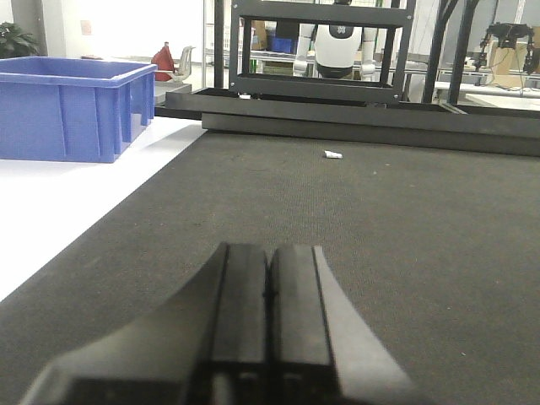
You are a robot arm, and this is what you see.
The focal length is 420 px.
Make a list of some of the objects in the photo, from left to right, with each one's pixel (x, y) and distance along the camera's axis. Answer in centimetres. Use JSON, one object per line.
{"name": "blue plastic bin", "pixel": [51, 109], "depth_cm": 76.5}
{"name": "small white object", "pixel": [329, 154], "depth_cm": 82.1}

